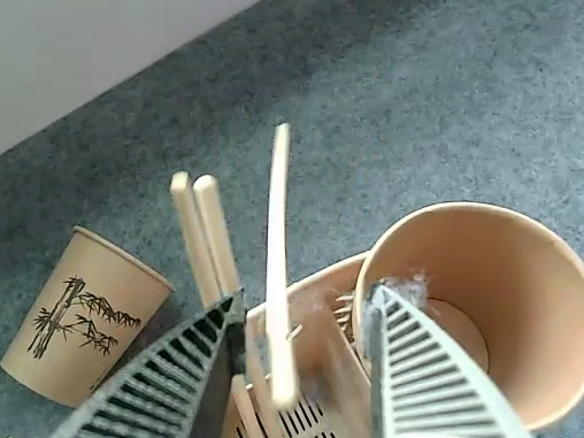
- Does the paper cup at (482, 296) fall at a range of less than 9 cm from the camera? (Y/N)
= N
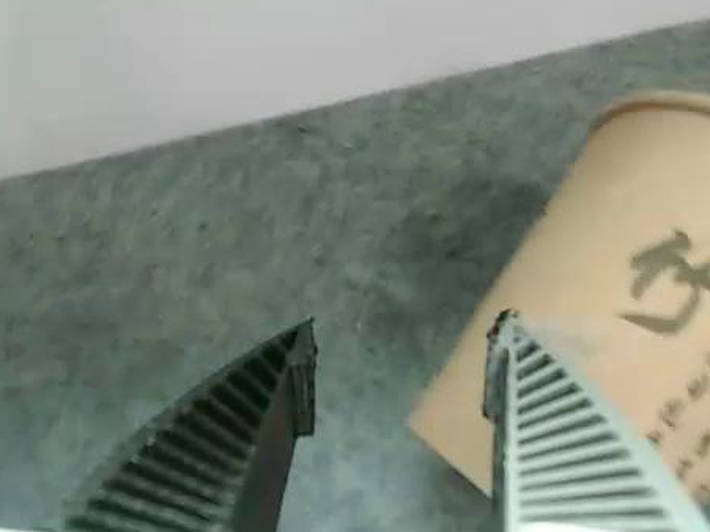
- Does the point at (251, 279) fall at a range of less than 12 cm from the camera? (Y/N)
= N
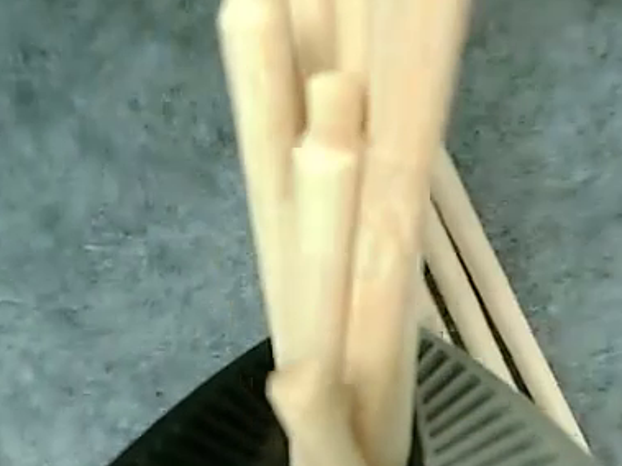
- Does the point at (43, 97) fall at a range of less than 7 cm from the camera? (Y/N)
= N
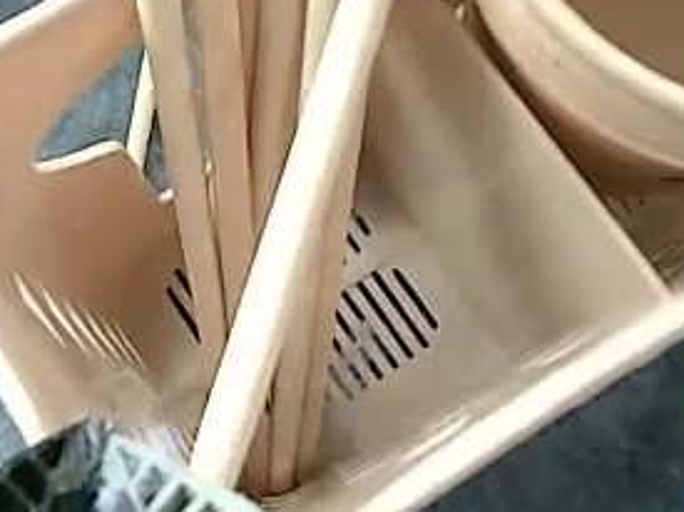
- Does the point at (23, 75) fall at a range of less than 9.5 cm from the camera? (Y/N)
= N
